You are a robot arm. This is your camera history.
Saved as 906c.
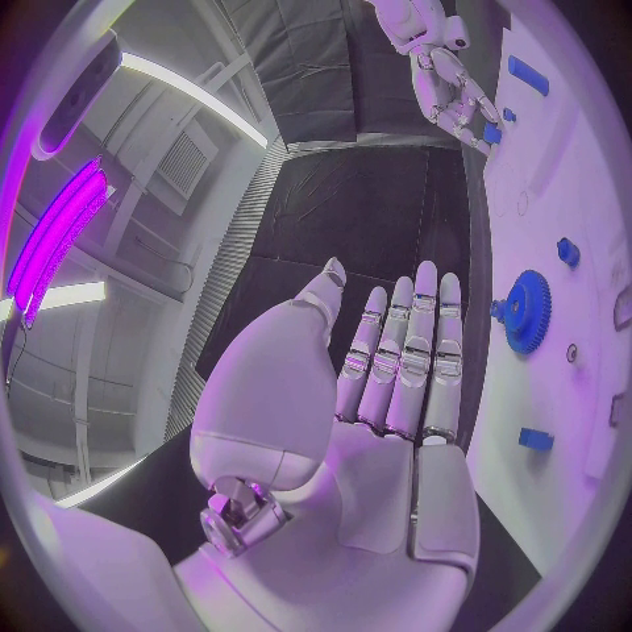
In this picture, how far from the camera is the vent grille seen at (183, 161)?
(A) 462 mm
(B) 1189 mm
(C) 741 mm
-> B
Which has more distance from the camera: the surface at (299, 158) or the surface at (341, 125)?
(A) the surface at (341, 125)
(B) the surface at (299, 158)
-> B
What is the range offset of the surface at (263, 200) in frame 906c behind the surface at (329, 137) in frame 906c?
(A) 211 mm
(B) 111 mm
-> A
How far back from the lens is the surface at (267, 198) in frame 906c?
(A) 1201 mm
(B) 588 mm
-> A
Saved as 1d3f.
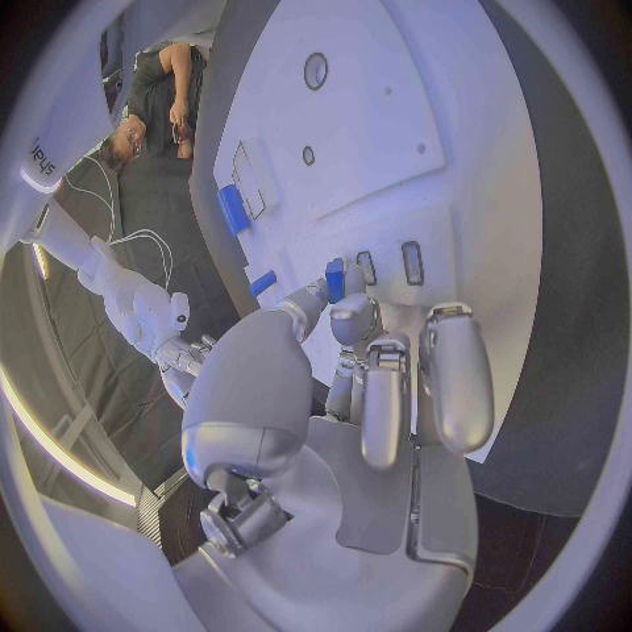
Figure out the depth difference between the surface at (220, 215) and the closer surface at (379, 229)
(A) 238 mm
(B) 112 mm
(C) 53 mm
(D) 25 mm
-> A
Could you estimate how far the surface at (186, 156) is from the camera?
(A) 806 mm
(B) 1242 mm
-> A
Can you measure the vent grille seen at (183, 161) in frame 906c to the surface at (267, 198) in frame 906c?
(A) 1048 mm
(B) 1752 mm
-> A
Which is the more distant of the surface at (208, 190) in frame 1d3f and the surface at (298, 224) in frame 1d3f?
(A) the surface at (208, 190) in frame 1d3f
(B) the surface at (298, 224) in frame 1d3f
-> A
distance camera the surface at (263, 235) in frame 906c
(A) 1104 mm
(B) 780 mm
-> A
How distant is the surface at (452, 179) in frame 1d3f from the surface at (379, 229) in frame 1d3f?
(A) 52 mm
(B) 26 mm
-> A
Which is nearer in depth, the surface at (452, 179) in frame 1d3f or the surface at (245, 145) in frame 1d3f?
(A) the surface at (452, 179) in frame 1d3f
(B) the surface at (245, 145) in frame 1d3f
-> A
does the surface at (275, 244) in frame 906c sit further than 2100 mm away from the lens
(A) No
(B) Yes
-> A
